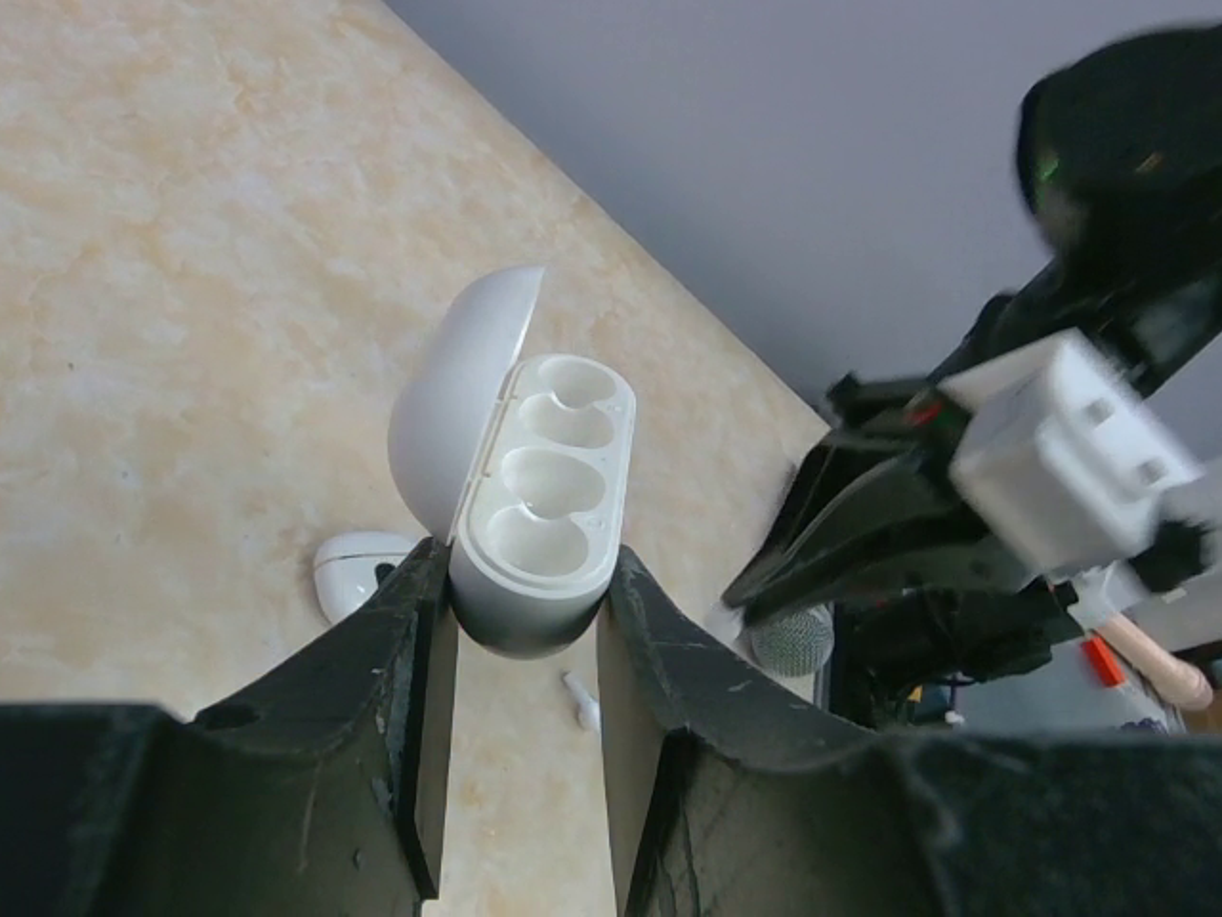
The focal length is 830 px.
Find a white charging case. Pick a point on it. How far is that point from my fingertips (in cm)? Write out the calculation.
Where the fingertips would meet: at (523, 566), depth ≈ 14.9 cm
White charging case: at (512, 430), depth ≈ 13.5 cm
Ahead = object depth - fingertip depth = 13.5 - 14.9 = -1.4 cm
Right of the fingertips ≈ -0.2 cm
Down from the fingertips ≈ -2.4 cm
Distance = sqrt(ahead^2 + right^2 + down^2) = sqrt((-1.4)^2 + (-0.2)^2 + (-2.4)^2) = 2.8 cm
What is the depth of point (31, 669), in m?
0.287
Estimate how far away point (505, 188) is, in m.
0.647
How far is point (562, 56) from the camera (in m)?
0.726
